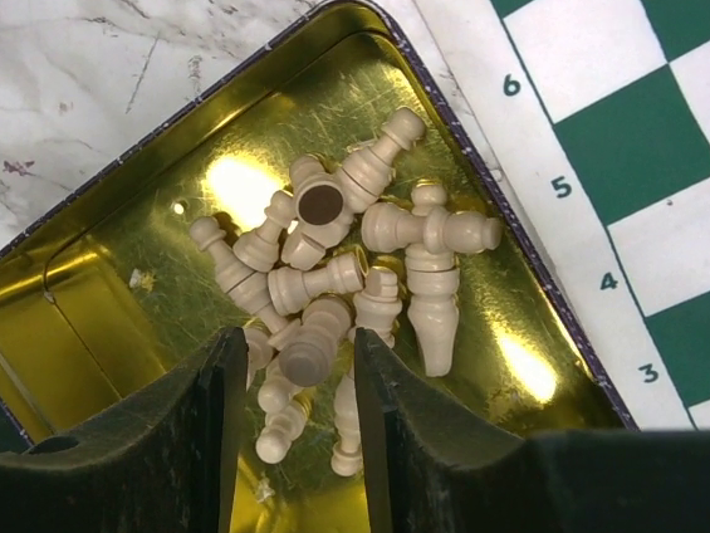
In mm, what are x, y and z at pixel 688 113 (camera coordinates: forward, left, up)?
(174, -102, 47)

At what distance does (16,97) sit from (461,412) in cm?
20.9

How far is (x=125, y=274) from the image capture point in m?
0.21

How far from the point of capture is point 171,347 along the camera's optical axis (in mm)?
218

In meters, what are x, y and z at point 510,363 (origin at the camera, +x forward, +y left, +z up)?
(0.200, -0.055, -0.035)

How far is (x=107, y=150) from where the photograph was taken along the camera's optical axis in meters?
0.20

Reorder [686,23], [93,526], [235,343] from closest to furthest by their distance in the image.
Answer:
[93,526]
[235,343]
[686,23]

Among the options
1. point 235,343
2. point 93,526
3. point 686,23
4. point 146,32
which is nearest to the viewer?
point 93,526

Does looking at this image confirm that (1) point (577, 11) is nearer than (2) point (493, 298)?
Yes

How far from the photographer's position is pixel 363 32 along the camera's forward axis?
17.5 centimetres

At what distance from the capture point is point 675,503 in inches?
1.28

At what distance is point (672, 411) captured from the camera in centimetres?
19.8

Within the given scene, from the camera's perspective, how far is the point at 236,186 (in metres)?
0.20

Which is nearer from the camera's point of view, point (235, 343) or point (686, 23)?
point (235, 343)

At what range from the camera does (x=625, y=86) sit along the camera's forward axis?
0.573ft

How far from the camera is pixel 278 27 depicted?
0.18 m

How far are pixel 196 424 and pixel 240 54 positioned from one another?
0.14 meters

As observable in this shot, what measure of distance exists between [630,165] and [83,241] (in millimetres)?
200

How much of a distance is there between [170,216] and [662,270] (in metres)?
0.17

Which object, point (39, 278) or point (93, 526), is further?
point (39, 278)

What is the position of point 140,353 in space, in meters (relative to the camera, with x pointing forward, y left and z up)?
(0.220, 0.089, -0.036)

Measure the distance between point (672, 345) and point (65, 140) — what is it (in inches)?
9.21

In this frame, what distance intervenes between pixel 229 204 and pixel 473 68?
3.79 inches
